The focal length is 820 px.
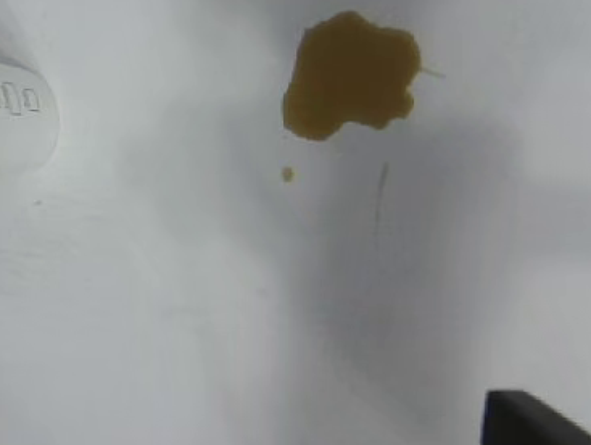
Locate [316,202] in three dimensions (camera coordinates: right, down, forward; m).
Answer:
(0.009, -0.008, 0.341)

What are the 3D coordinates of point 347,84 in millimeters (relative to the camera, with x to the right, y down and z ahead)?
(20, -54, 331)

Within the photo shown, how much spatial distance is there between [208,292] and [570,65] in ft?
0.573

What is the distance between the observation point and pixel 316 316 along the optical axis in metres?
0.345

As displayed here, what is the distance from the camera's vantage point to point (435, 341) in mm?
322

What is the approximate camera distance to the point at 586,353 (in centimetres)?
29.7

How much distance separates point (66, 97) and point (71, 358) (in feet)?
0.433

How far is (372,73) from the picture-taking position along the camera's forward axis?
1.068ft

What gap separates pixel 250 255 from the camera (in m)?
0.358

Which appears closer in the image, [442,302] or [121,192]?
[442,302]

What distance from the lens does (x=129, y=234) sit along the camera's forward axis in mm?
388

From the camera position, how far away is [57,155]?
40.6cm

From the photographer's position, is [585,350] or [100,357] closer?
[585,350]

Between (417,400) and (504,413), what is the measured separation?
0.220 metres

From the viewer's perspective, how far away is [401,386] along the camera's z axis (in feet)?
1.082

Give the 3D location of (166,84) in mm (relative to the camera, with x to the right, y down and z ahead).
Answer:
(-58, -62, 372)

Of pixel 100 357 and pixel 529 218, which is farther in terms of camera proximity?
pixel 100 357

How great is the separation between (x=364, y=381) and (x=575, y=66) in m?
0.142

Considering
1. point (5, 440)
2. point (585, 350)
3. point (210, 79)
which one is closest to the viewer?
point (585, 350)

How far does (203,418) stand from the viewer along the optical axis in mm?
377

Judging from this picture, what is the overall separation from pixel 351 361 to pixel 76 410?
16.0cm

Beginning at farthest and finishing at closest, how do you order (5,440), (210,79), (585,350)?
(5,440)
(210,79)
(585,350)

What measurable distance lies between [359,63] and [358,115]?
0.020 metres
